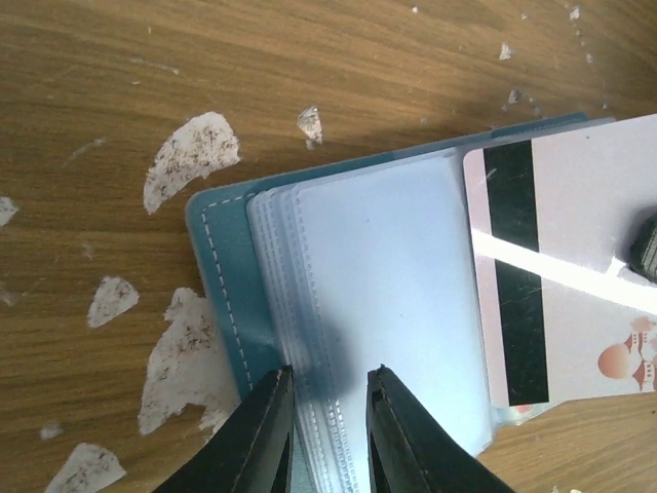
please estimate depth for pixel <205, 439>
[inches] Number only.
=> 3.8
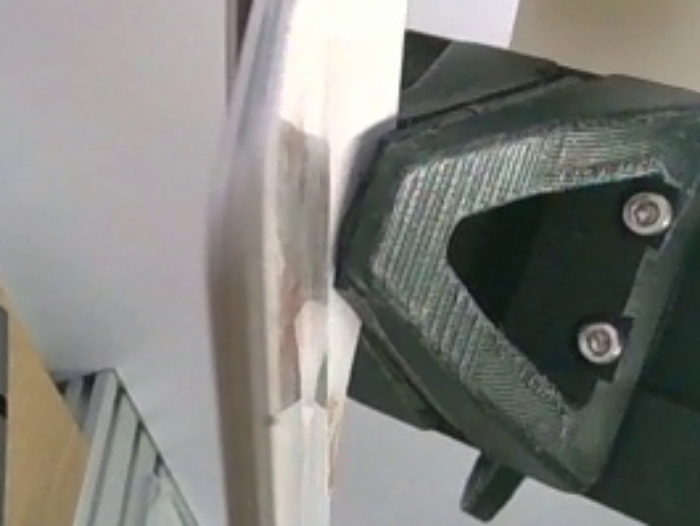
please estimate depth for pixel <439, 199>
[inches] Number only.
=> 4.8
